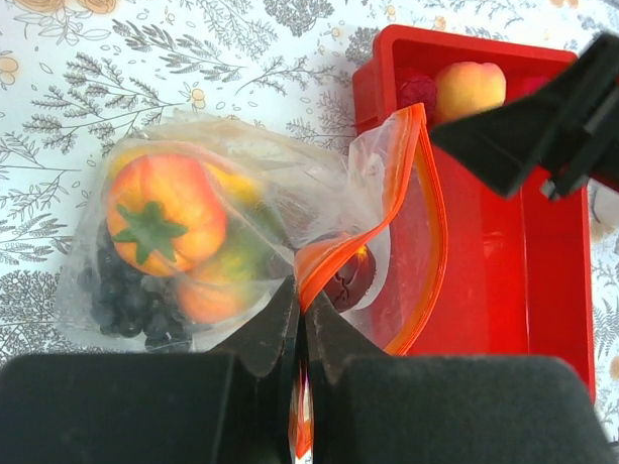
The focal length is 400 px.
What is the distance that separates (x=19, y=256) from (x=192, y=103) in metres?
0.184

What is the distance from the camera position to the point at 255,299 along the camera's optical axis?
0.280 metres

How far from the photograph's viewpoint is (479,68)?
40.5cm

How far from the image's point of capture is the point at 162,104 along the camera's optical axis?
1.105 ft

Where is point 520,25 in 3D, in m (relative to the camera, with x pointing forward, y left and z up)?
(0.535, -0.285, 0.278)

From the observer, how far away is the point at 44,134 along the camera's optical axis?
30.0 cm

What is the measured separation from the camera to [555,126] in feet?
0.754

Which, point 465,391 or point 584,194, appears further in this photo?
point 584,194

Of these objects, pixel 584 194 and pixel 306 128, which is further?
pixel 584 194

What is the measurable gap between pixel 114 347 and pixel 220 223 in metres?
0.144

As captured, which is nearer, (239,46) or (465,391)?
(465,391)

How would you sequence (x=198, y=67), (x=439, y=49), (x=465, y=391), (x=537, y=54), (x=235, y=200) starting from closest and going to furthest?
(x=465, y=391)
(x=235, y=200)
(x=198, y=67)
(x=439, y=49)
(x=537, y=54)

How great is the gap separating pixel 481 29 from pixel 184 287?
0.480 metres

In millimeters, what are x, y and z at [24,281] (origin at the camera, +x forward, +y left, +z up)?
(294, 216, -38)

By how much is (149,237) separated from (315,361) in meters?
0.209

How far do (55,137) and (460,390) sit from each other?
1.159ft

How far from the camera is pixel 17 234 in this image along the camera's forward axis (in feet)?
0.959

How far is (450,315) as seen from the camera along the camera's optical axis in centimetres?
47.9

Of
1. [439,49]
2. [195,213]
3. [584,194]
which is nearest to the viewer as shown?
[195,213]

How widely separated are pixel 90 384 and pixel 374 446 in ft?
0.074

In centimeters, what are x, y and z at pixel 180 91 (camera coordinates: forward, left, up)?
(34.4, 11.2, 12.2)

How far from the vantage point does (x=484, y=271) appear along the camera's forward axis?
0.503m

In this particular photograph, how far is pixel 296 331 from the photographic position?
9.4 cm
